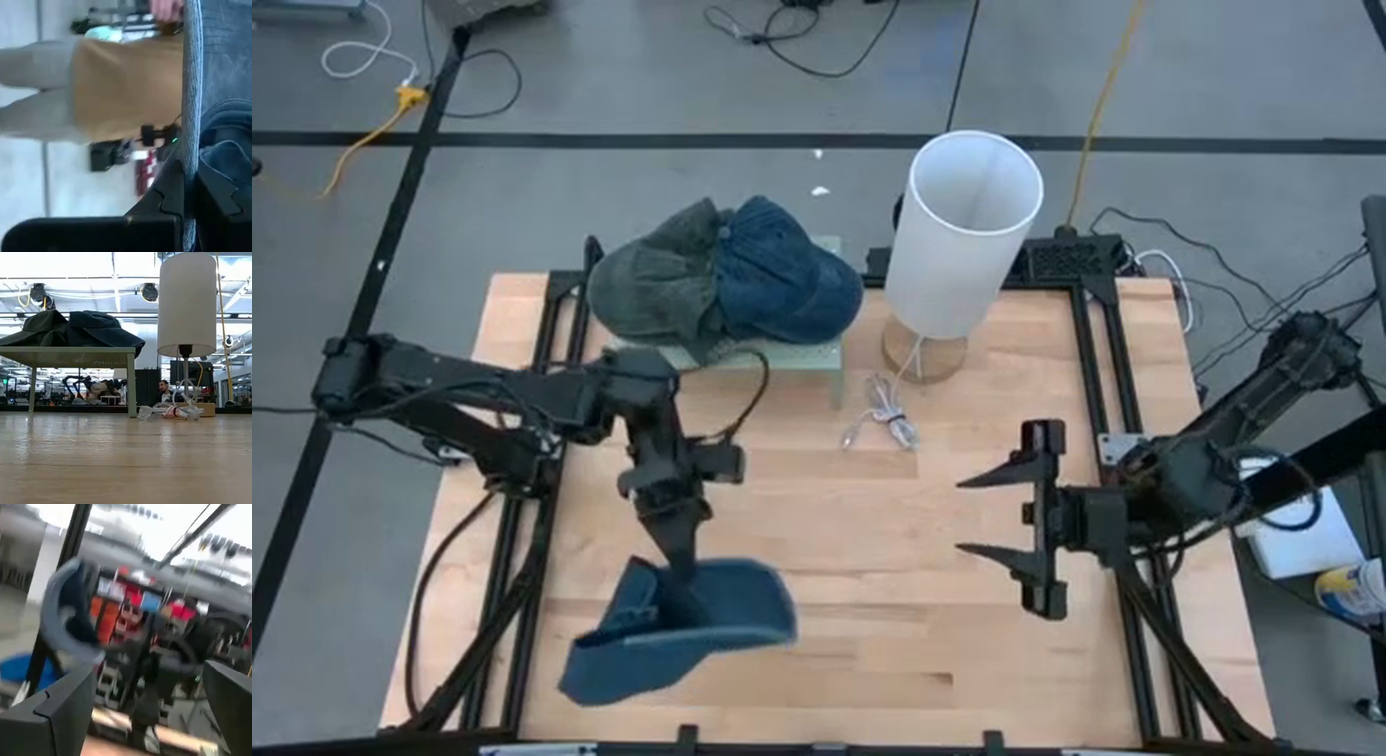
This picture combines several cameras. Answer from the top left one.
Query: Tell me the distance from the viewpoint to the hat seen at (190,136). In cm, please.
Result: I'd say 9.0 cm.
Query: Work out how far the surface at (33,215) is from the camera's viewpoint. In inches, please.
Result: Roughly 80.3 in from the viewpoint.
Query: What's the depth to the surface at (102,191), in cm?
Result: Depth: 364.0 cm.
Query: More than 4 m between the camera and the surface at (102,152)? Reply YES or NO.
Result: NO
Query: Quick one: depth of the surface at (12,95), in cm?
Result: Looks like 177.4 cm.
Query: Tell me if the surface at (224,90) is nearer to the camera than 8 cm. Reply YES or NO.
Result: NO
